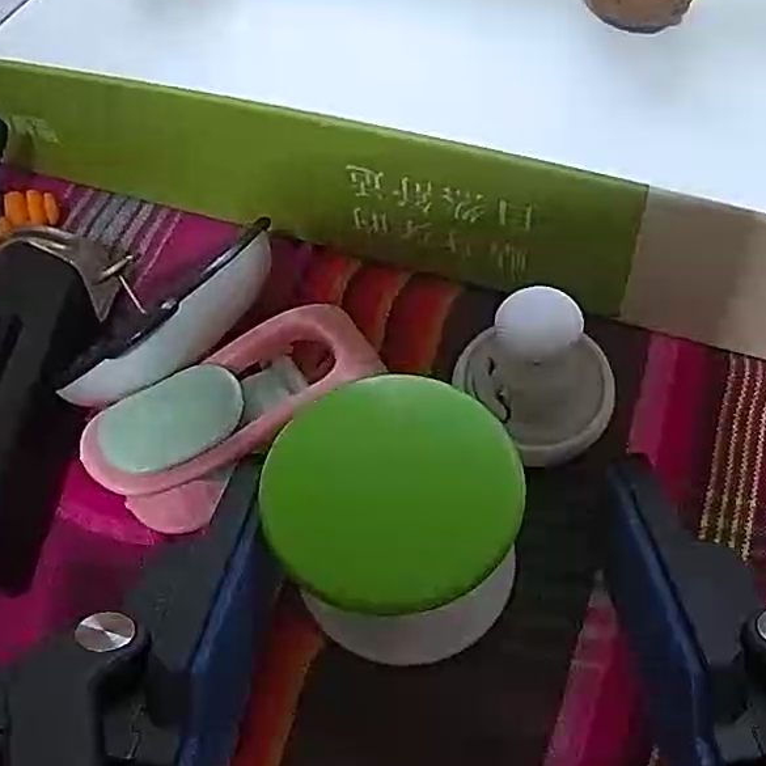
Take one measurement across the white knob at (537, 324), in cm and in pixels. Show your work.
Actual size ~ 1.3 cm
Opposite edges: (494, 324), (583, 324)
Size in pixels = 583 - 494 = 89 px
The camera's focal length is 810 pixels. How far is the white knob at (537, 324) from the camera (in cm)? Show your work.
Distance = focal length * actual size / size in pixels = 810 * 1.3 / 89 = 11.8 cm
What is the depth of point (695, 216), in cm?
12.1
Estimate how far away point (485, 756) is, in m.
0.101
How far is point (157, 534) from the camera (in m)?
0.124
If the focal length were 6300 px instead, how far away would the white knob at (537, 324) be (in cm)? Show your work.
Distance = focal length * actual size / size in pixels = 6300 * 1.3 / 89 = 92.0 cm
